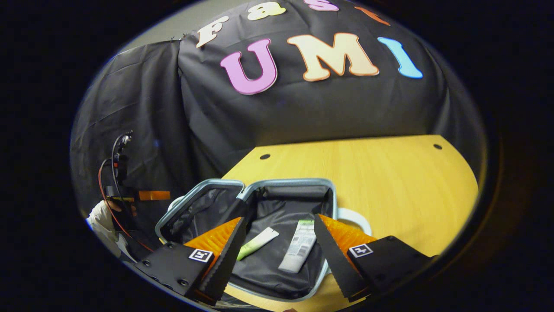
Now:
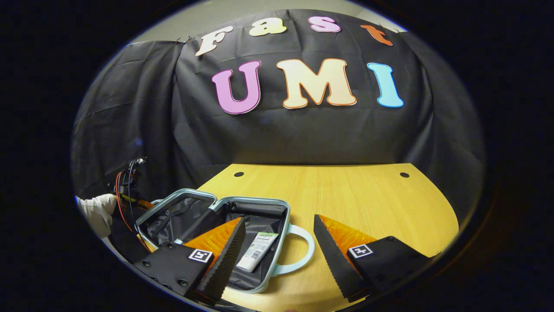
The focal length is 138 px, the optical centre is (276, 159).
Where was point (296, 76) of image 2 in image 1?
[311, 49]
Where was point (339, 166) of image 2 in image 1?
[372, 140]
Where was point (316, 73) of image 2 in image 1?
[330, 45]
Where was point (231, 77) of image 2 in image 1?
[241, 58]
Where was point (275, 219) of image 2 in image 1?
[315, 203]
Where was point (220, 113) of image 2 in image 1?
[236, 96]
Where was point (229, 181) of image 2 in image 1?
[256, 165]
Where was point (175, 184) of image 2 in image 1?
[198, 177]
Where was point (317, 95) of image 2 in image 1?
[338, 66]
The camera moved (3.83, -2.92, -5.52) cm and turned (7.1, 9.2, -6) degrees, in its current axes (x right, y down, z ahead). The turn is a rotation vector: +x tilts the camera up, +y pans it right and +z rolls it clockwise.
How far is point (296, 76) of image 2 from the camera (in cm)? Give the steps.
Match in image 1: (311, 49)
Lens distortion: too large to triangulate
Estimated depth ~ 54.6 cm
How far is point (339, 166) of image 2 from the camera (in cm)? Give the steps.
Match in image 1: (372, 140)
Lens distortion: too large to triangulate
Estimated depth ~ 66.8 cm
